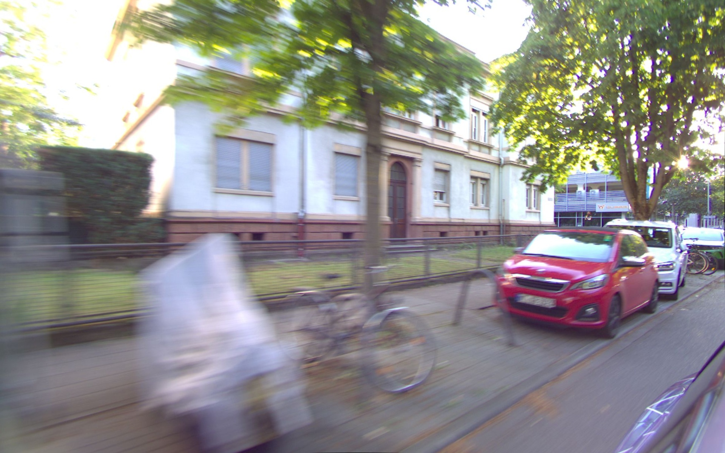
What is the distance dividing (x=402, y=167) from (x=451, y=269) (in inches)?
328

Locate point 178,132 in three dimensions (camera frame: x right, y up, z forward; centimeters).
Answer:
(-506, 244, 1057)

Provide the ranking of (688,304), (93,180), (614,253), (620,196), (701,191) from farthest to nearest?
(620,196)
(701,191)
(93,180)
(688,304)
(614,253)

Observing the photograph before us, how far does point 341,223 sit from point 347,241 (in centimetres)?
69

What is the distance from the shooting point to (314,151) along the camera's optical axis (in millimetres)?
13203

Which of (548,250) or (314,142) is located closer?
(548,250)

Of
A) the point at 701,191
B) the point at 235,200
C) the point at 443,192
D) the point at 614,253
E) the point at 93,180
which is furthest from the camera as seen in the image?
the point at 701,191

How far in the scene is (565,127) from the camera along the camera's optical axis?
15553mm

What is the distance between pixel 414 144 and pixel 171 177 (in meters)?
9.94

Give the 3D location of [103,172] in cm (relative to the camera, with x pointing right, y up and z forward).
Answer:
(-620, 117, 916)

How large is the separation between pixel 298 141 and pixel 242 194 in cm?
273

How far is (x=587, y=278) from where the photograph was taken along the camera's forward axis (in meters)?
4.95

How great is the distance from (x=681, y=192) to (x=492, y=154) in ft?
93.2

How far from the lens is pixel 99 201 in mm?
9103

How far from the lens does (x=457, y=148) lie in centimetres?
1846

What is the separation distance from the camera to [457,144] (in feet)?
61.2

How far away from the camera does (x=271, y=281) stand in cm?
755

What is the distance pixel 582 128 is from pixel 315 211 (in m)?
9.99

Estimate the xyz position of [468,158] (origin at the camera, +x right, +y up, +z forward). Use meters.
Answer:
(5.87, 3.25, 19.84)

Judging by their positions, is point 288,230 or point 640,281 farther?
point 288,230

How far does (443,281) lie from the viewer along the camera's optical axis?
8726 millimetres

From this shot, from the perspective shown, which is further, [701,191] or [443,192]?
[701,191]

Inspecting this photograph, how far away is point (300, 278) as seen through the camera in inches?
305
